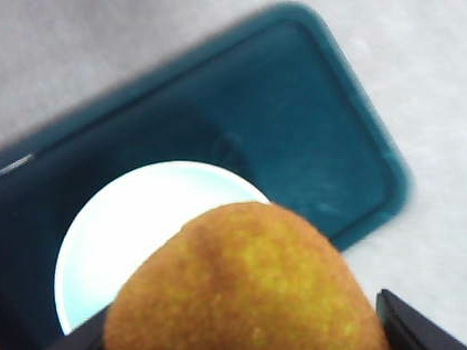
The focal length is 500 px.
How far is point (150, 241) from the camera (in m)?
0.297
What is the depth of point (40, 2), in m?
0.310
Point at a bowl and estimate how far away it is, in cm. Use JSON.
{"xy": [134, 233], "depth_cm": 29.3}
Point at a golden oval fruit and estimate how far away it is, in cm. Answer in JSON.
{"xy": [252, 332], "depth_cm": 8.3}
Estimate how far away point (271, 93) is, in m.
0.329
